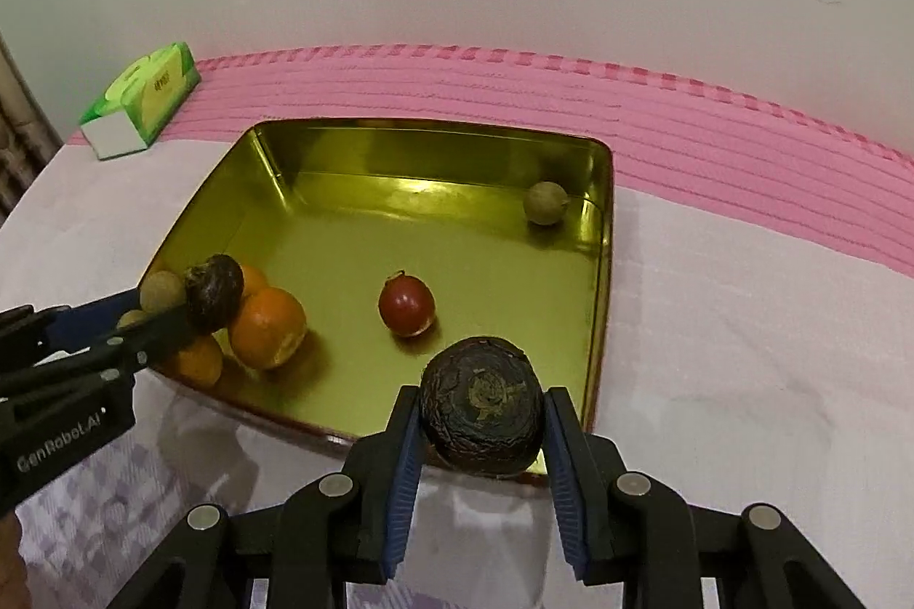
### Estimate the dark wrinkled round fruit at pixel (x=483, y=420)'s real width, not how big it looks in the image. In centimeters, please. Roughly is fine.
roughly 3 centimeters

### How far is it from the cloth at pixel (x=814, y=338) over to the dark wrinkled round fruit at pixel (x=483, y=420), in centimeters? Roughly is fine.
roughly 22 centimeters

